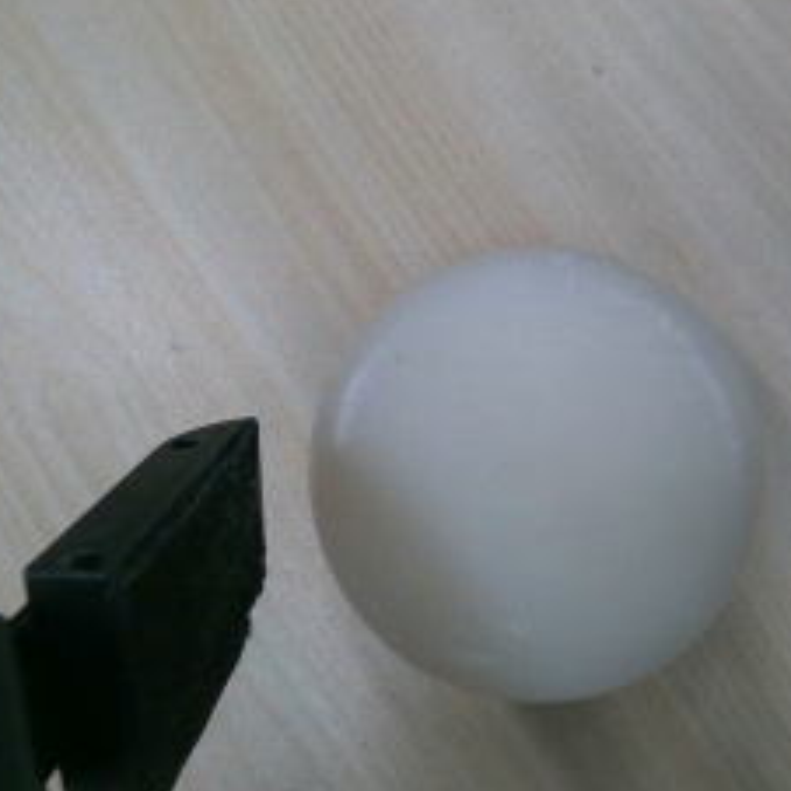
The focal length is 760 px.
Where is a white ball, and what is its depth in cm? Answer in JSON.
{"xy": [533, 439], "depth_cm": 10.4}
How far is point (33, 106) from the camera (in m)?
0.145
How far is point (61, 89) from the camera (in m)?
0.145
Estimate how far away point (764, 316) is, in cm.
13.8
